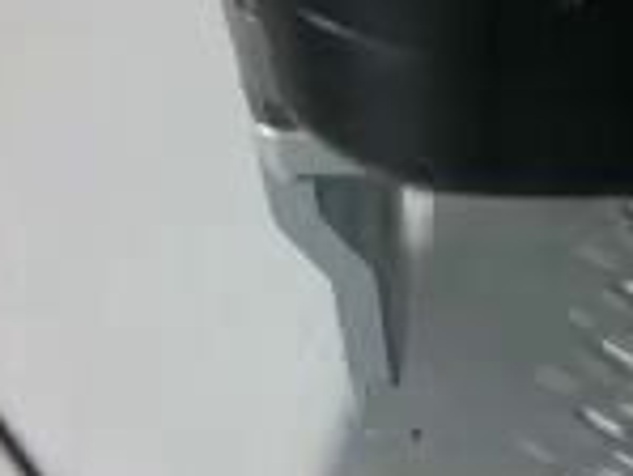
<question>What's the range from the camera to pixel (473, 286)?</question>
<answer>34.9 centimeters</answer>
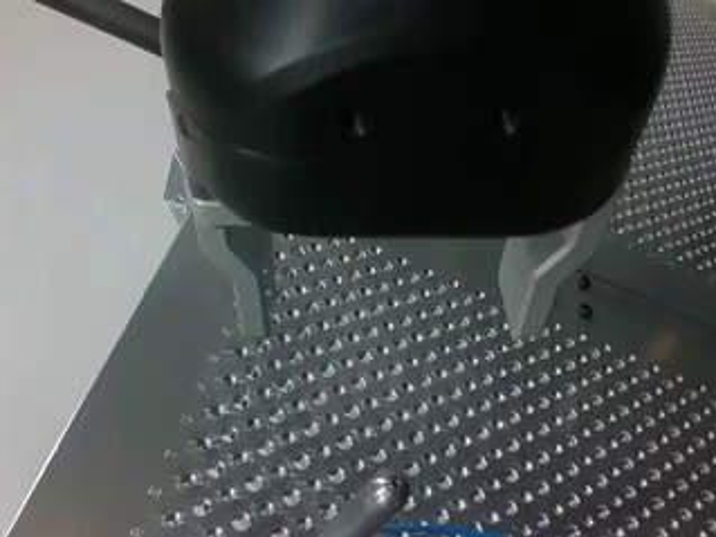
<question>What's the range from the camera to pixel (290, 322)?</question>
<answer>40.5 centimeters</answer>
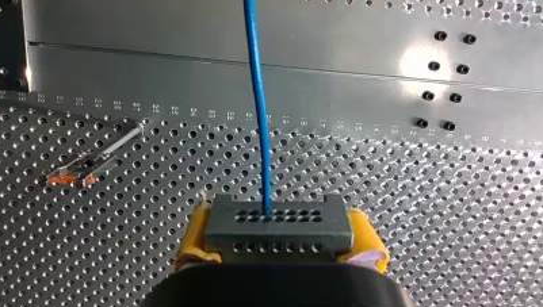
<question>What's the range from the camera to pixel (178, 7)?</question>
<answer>40.9 centimeters</answer>
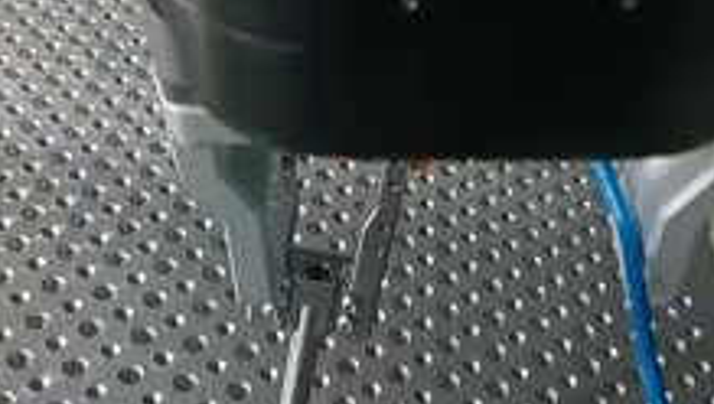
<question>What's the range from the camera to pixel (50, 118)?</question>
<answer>48.0 centimeters</answer>
